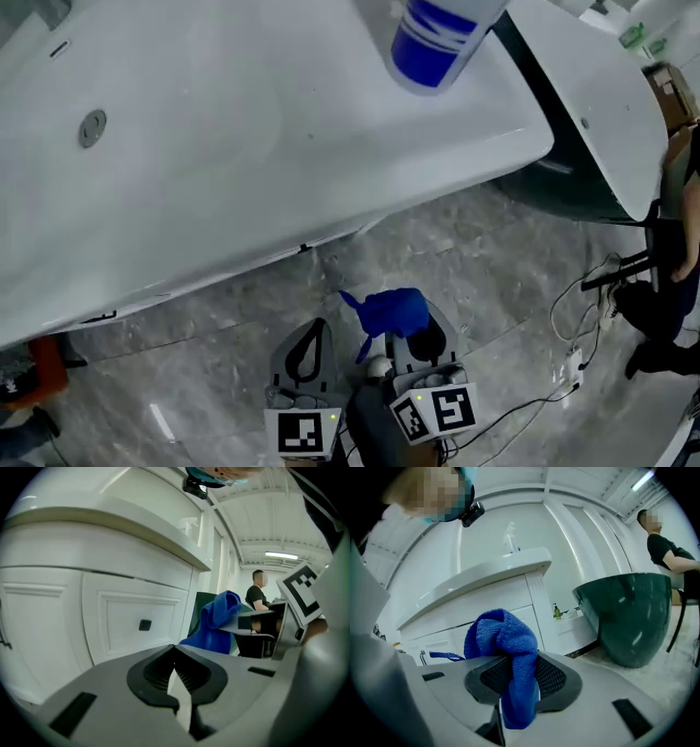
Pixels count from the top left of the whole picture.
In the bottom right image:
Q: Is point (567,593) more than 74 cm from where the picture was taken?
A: yes
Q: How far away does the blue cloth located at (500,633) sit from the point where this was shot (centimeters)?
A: 7.5 cm
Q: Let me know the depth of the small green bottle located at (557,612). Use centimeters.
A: 90.4 cm
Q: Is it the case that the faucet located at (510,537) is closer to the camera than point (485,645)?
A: no
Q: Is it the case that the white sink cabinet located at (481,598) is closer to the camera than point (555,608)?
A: yes
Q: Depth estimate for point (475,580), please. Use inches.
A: 7.7 in
